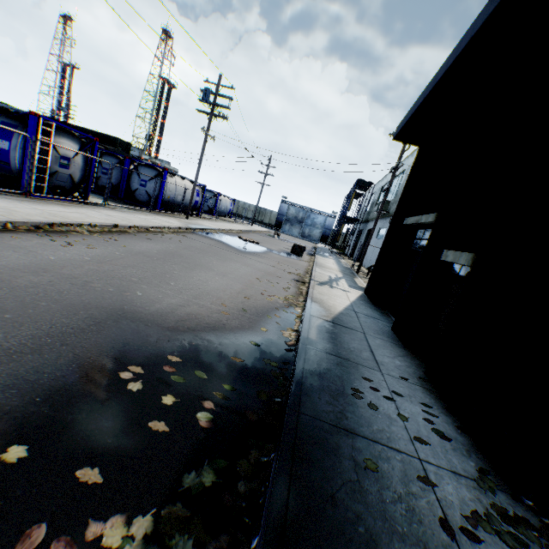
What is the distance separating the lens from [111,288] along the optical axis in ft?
16.9

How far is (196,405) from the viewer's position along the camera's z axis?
2955 millimetres

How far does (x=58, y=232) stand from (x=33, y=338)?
584 centimetres

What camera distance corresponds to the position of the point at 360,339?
19.7 feet

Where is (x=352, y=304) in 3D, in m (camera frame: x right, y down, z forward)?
(2.57, 1.01, 9.09)

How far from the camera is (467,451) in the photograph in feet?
10.7

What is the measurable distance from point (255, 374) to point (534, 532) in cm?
306

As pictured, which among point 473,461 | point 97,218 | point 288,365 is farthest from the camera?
point 97,218

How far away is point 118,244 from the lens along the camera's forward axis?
27.4ft

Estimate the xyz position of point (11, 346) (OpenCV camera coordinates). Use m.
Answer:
(-2.84, 0.78, 2.97)

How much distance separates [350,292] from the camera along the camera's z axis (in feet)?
36.6

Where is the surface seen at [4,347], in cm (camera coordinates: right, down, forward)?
(-287, 78, 292)

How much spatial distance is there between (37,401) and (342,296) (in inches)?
349

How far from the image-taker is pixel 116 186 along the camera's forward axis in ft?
64.6

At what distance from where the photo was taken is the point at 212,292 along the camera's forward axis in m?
6.72

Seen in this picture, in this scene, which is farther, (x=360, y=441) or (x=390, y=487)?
(x=360, y=441)

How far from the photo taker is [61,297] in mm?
4305

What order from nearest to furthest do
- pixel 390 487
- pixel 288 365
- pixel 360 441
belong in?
pixel 390 487 < pixel 360 441 < pixel 288 365

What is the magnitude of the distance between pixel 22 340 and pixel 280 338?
12.1 feet

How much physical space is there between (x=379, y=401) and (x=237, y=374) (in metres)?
1.98

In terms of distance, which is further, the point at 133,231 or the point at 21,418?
the point at 133,231

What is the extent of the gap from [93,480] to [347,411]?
2.57 metres

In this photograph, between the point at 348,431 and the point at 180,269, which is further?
the point at 180,269
